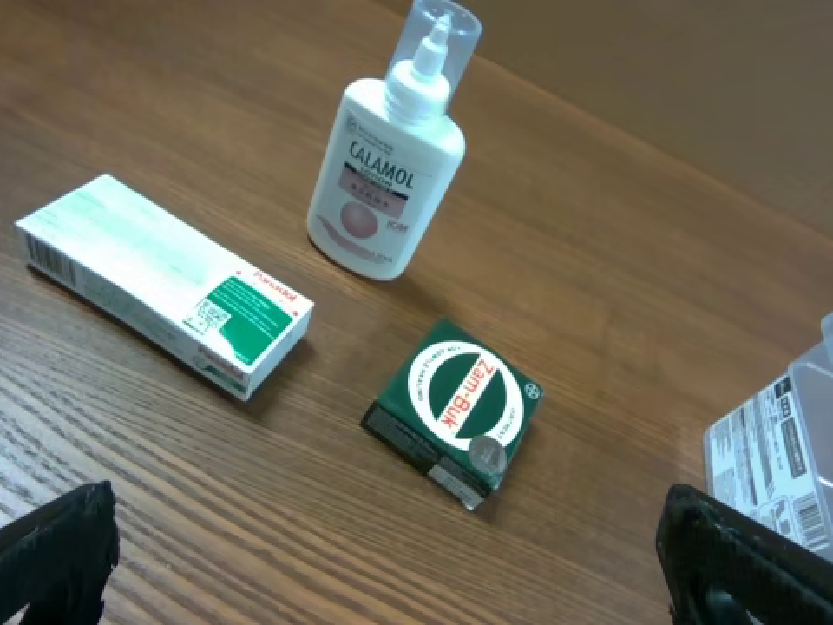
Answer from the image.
the Calamol bottle located at <396, 141> offset left or right of the jaws (millimetres): right: 2
the green Zam-Buk box located at <450, 414> offset left or right of the jaws (millimetres): right: 25
wrist image vertical delta from the gripper's centerline to the Calamol bottle located at <396, 141> (millimetres): up: 30
